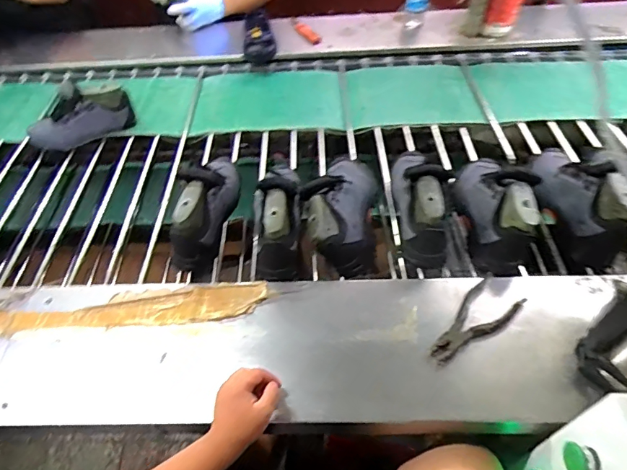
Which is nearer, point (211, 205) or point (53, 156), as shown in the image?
point (211, 205)

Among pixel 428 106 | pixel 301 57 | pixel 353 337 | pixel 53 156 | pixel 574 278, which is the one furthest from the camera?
pixel 301 57

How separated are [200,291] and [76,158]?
0.662 metres

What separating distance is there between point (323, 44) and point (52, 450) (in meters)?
1.525

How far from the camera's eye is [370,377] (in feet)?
2.174

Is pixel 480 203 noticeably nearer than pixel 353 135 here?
Yes

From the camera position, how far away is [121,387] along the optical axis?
2.107 feet

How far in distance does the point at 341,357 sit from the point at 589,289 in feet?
1.449

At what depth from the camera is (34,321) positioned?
70.6 centimetres

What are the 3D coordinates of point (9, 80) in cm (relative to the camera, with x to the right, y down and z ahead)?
(-97.3, -49.6, 132.2)

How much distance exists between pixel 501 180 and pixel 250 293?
1.691ft

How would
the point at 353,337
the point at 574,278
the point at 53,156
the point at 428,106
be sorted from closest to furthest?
the point at 353,337
the point at 574,278
the point at 53,156
the point at 428,106

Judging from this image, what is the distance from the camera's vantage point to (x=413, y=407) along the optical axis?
0.642 meters

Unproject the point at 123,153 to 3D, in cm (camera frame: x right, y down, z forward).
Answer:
(-51.0, -21.8, 113.0)

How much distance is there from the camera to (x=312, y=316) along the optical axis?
72.3 cm

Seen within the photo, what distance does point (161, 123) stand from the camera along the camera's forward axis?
119.5cm

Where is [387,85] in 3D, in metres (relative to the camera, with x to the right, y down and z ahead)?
(0.218, -0.449, 1.324)

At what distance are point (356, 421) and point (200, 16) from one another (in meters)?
1.456

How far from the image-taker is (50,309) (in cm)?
74.1

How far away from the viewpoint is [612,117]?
1175 mm

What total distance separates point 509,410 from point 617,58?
131.7cm

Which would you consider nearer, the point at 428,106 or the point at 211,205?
the point at 211,205

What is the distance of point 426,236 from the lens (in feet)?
2.706
